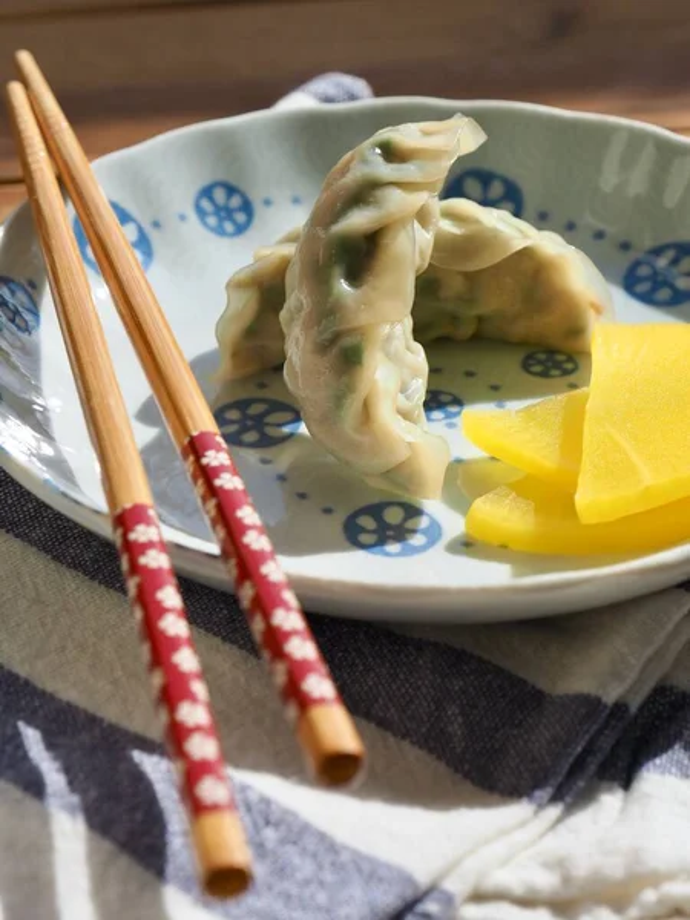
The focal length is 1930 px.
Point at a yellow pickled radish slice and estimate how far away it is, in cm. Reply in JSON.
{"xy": [534, 436], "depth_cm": 41.3}
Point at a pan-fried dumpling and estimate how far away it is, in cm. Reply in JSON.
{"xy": [370, 304], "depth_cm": 40.9}
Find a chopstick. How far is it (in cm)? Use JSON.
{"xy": [206, 462], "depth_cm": 35.2}
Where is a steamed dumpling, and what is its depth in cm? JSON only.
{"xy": [450, 290], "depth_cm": 48.4}
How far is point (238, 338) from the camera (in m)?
0.47
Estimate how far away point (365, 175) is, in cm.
41.6
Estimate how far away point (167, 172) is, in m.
0.53
